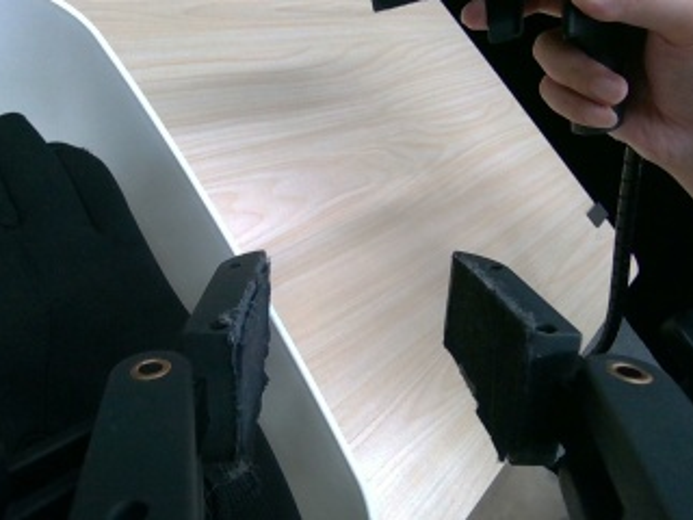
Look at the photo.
**Question:** Is the camera closer to pixel 481,209 than to pixel 490,293? Answer yes or no.
**Answer:** no

**Question:** Is the camera closer to pixel 423,302 than to pixel 626,471? Answer yes or no.
**Answer:** no

**Question:** Is the camera closer to pixel 393,406 than to pixel 557,306? Answer yes or no.
**Answer:** yes

**Question:** Camera distance of pixel 466,412? Measure in centimeters. Use a full sentence.
**Answer:** The camera's distance to pixel 466,412 comes out to 34.0 centimeters.

**Question:** How much is the distance from pixel 393,406 to pixel 481,209? Measure in centimeters. Tell me briefly.
**Answer:** Straight-line distance, pixel 393,406 to pixel 481,209: 23.6 centimeters.

**Question:** What's the straight distance from pixel 557,306 over to pixel 626,471? Measure in centimeters. Use a full sentence.
**Answer:** The 3D distance between pixel 557,306 and pixel 626,471 comes to 43.9 centimeters.

**Question:** Judging from the image, how far is pixel 466,412 from pixel 423,302? Measure in centimeters. Use a full sentence.
**Answer:** Between pixel 466,412 and pixel 423,302, the distance is 8.5 centimeters.

